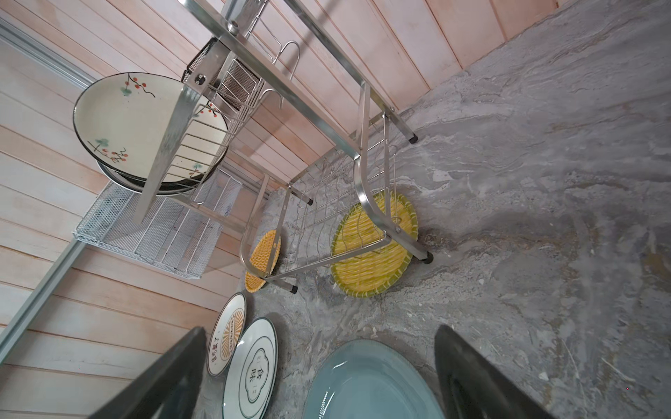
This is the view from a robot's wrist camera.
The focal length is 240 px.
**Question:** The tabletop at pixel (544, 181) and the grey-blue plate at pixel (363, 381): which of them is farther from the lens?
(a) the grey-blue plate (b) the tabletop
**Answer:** a

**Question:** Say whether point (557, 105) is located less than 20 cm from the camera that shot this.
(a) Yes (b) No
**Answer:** b

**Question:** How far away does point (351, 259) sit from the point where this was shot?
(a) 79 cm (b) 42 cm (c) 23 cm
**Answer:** b

